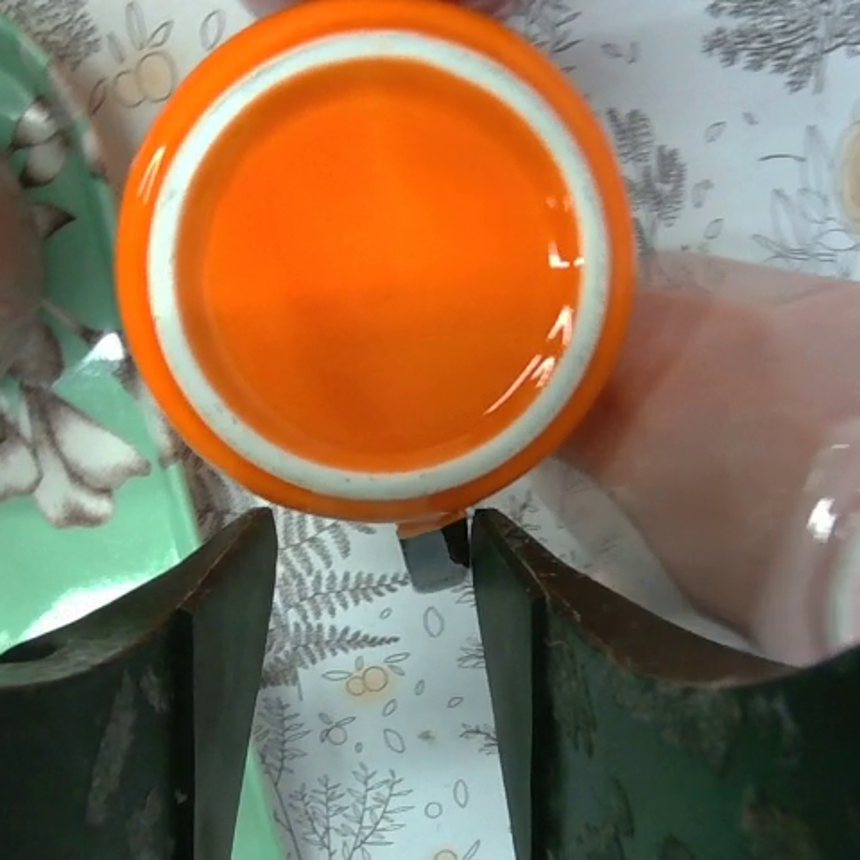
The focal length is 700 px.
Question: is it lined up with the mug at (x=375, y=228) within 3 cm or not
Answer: no

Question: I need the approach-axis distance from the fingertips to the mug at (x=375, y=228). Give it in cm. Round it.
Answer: Estimated 1 cm.

